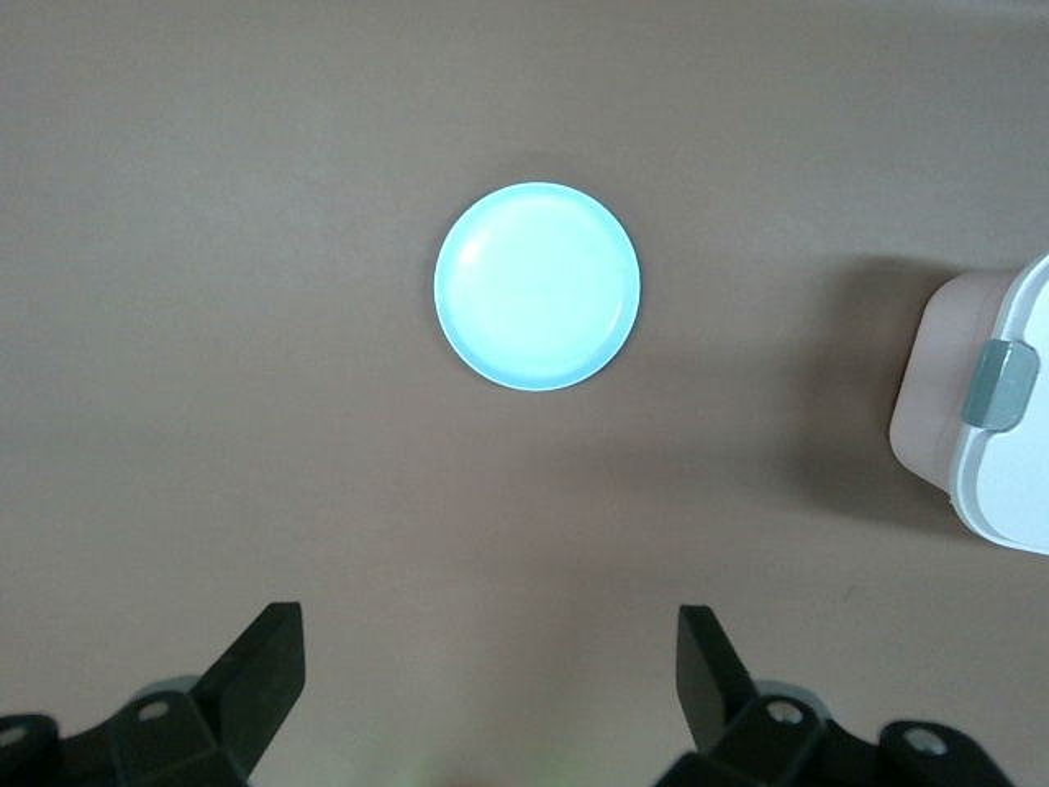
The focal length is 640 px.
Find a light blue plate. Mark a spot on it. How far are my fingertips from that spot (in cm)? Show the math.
Where the fingertips would meet: at (489, 640), depth: about 16.4 cm
Light blue plate: at (536, 279), depth: about 58.6 cm
Ahead = object depth - fingertip depth = 58.6 - 16.4 = 42.2 cm
Right of the fingertips: about 1.7 cm
Down from the fingertips: about -17.3 cm
Distance = sqrt(ahead^2 + right^2 + down^2) = sqrt(42.2^2 + 1.7^2 + (-17.3)^2) = 45.6 cm
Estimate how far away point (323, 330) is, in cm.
59.5
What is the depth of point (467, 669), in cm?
66.2
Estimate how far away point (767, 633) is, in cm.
66.2
